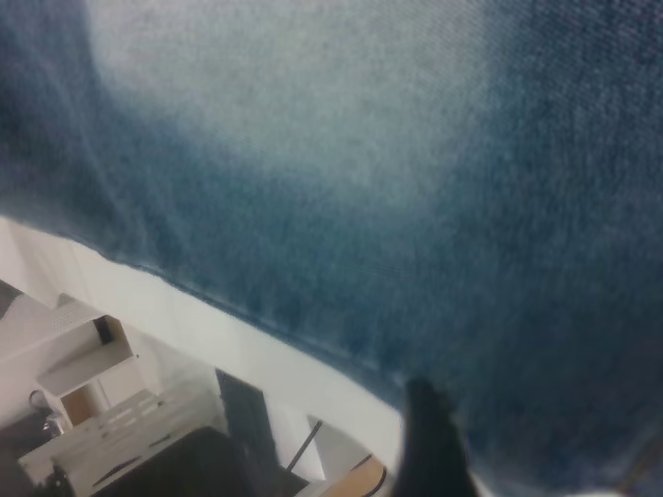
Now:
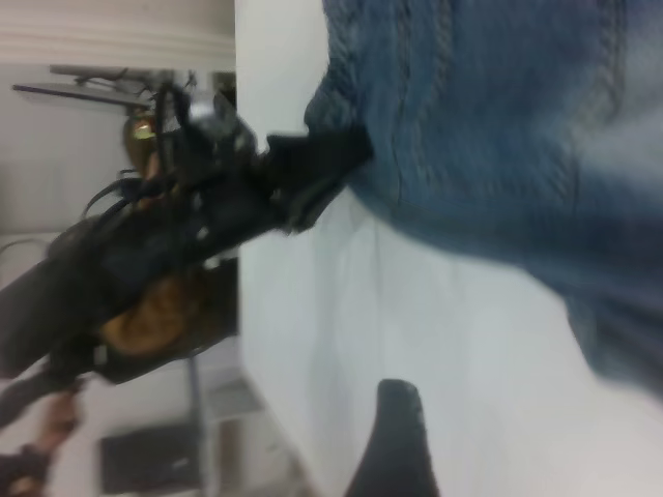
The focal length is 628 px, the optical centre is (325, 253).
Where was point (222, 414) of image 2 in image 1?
[63, 390]
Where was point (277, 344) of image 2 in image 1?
out of view
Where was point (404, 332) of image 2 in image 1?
out of view
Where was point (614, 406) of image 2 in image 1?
out of view
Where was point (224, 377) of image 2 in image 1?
[50, 354]
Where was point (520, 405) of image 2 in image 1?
out of view
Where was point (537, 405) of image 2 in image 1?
out of view
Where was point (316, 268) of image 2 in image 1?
out of view
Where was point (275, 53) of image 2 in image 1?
out of view
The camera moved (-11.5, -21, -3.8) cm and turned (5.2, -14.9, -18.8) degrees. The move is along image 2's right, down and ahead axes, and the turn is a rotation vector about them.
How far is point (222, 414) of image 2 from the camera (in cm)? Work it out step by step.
In image 1: (63, 390)
Lens distortion: small
With the camera's turn undone = (63, 390) rotated by (-5.2, 14.9, 18.8) degrees = (198, 376)
Parallax in y = 376 - 414 = -38 px
Pixels from centre = 376 - 253 = 123 px
Depth = (focal length * move down - pixels from centre * move ahead) / parallax = (628 * (-21) - 123 * (-3.8)) / (-38) = (-13188 - (-467.4)) / (-38) = -12720.6 / (-38) = 334.8 cm
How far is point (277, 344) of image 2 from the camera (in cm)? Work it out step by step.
In image 1: out of view, so can't triangulate
Depth: about 75.0 cm
